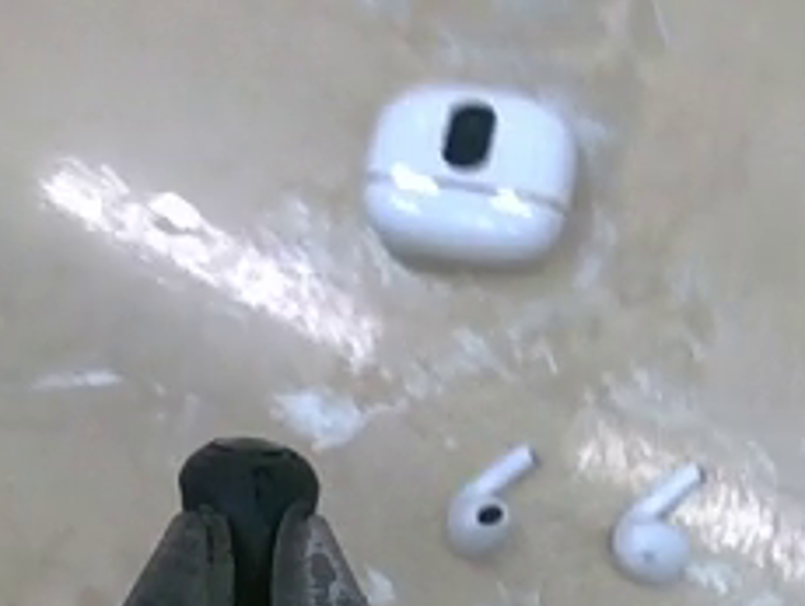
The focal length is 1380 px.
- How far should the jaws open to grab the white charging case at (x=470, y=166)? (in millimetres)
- roughly 52mm
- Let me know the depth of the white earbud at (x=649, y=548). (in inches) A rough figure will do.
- Looks like 13in.
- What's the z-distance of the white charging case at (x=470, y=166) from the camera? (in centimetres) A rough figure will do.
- Looks like 34cm.
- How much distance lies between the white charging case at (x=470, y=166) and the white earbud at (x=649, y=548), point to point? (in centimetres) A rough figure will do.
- About 10cm, straight-line.
